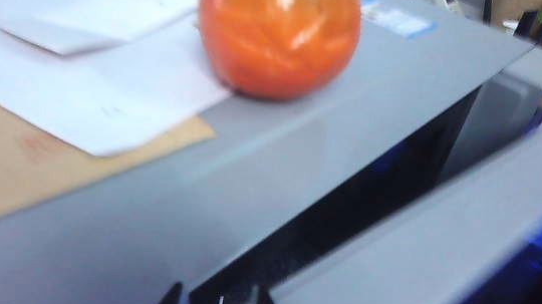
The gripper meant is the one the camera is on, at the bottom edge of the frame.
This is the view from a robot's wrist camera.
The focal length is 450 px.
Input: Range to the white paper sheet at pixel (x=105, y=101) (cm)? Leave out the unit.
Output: 19.7
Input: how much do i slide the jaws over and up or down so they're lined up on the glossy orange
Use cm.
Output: 1.4 right; 2.5 up
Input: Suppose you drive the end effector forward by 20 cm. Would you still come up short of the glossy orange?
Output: no
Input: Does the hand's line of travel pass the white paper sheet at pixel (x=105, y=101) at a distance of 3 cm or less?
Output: no
